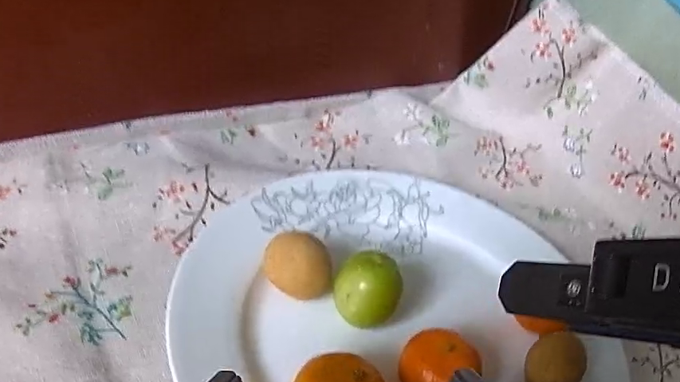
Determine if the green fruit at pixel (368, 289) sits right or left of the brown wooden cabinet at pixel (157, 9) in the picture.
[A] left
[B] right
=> B
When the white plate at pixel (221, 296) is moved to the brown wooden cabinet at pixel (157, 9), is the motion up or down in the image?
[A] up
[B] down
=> A
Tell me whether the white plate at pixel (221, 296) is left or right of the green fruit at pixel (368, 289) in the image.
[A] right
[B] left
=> B
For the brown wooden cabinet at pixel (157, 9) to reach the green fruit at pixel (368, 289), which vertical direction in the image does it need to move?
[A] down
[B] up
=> A
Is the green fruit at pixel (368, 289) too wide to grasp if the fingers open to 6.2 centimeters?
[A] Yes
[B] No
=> B
